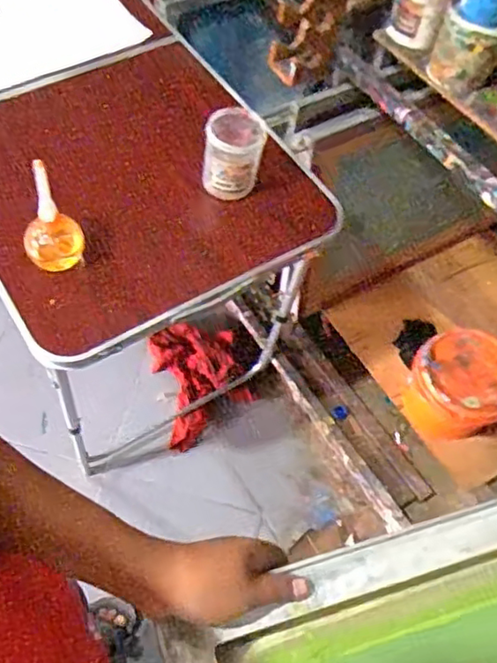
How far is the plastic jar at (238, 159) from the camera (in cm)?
104.9
